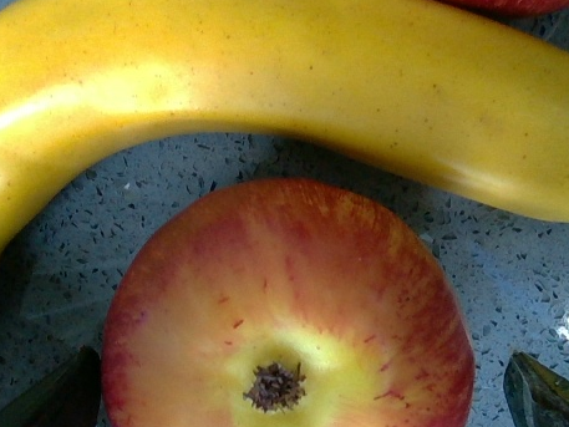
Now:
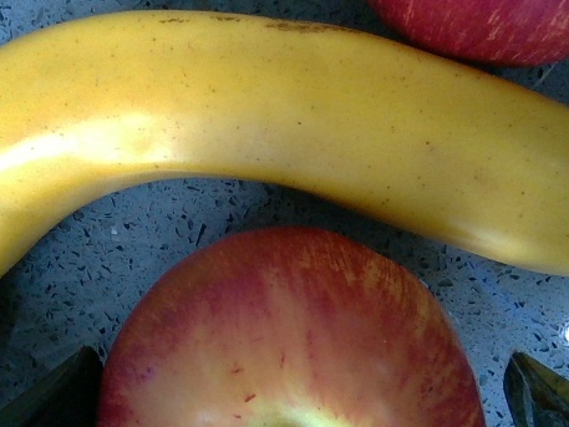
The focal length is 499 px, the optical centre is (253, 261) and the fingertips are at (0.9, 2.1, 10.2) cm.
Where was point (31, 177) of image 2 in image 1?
[50, 126]
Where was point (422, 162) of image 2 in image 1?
[430, 105]
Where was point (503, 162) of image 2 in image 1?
[507, 104]
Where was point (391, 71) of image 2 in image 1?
[399, 16]
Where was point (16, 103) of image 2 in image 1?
[36, 52]
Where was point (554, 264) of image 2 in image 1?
[556, 207]
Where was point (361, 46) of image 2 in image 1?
out of view
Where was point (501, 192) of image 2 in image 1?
[505, 134]
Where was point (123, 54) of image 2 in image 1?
[141, 2]
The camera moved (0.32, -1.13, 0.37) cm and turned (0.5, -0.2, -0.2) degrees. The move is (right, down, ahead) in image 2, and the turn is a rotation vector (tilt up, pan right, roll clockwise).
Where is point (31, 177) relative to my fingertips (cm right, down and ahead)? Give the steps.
In image 1: (50, 126)
Lens distortion: small
Corrected for the turn = (50, 126) rotated by (-0.5, 0.2, 0.2) degrees = (53, 130)
Shift in y = 130 − 177 = -47 px
Pixels from centre = 130 − 261 = -131 px
Depth = (focal length × move down − pixels from centre × move ahead) / shift = (499 × (-1.13) − (-131) × 0.37) / (-47) = (-563.87 − (-48.47)) / (-47) = -515.4 / (-47) = 11.0 cm
Right of the camera = (x − centre x) × depth / focal length = (31 − 253) × 11.0 / 499 = -4.9 cm
Down from the camera = (y − centre y) × depth / focal length = (177 − 261) × 11.0 / 499 = -1.9 cm
From the fingertips = (right, down, depth) − fingertips = (-4.9, -1.9, 11.0) − (0.9, 2.1, 10.2) = (-5.8, -4.0, 0.8) cm
Would the fingertips close on that exact spot? no
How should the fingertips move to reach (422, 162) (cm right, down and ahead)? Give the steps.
In image 1: (430, 105)
Lens distortion: small
Corrected for the turn = (430, 105) rotated by (-0.5, 0.2, 0.2) degrees = (432, 110)
Shift in y = 110 − 162 = -52 px
Pixels from centre = 110 − 261 = -151 px
Depth = (focal length × move down − pixels from centre × move ahead) / shift = (499 × (-1.13) − (-151) × 0.37) / (-52) = (-563.87 − (-55.87)) / (-52) = -508 / (-52) = 9.8 cm
Right of the camera = (x − centre x) × depth / focal length = (422 − 253) × 9.8 / 499 = 3.3 cm
Down from the camera = (y − centre y) × depth / focal length = (162 − 261) × 9.8 / 499 = -1.9 cm
From the fingertips = (right, down, depth) − fingertips = (3.3, -1.9, 9.8) − (0.9, 2.1, 10.2) = (2.4, -4.0, -0.4) cm
Would the fingertips close on that exact spot? no
